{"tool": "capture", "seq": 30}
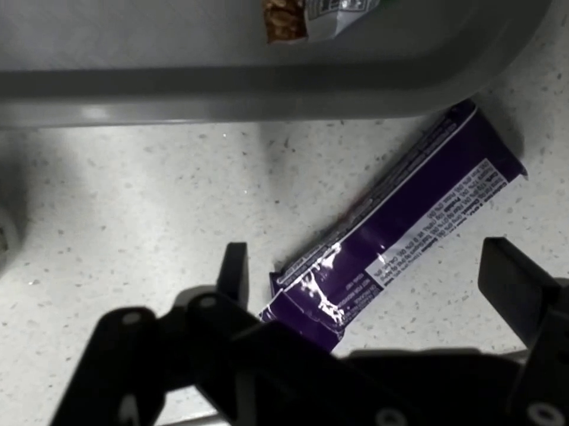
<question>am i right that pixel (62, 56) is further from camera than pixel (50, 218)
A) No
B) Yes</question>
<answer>A) No</answer>
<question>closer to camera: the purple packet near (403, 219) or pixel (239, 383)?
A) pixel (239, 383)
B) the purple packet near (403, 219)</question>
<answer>A) pixel (239, 383)</answer>
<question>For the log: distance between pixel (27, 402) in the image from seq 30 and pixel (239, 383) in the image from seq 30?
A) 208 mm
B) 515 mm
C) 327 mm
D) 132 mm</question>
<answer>A) 208 mm</answer>
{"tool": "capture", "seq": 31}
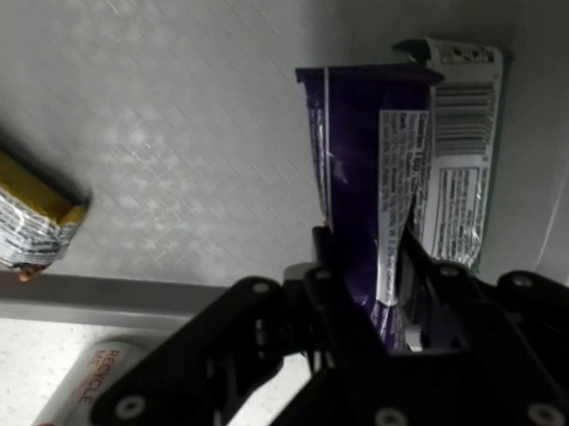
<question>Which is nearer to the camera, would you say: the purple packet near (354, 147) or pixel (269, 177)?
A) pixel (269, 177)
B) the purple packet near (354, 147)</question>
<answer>B) the purple packet near (354, 147)</answer>
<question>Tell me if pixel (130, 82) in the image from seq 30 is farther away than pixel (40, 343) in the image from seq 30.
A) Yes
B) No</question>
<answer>B) No</answer>
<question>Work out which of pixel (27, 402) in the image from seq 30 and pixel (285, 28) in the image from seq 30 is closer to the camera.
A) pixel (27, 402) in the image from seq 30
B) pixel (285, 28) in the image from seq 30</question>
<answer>B) pixel (285, 28) in the image from seq 30</answer>
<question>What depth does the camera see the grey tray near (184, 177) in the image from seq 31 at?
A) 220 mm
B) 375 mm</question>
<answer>A) 220 mm</answer>
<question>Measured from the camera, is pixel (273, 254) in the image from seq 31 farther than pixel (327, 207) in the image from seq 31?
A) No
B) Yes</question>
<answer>B) Yes</answer>
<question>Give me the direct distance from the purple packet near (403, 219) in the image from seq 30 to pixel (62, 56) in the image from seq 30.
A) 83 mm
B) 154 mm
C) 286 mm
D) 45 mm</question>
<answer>B) 154 mm</answer>
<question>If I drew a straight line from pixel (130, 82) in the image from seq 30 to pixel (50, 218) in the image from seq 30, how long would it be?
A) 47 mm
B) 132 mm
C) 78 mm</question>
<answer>C) 78 mm</answer>
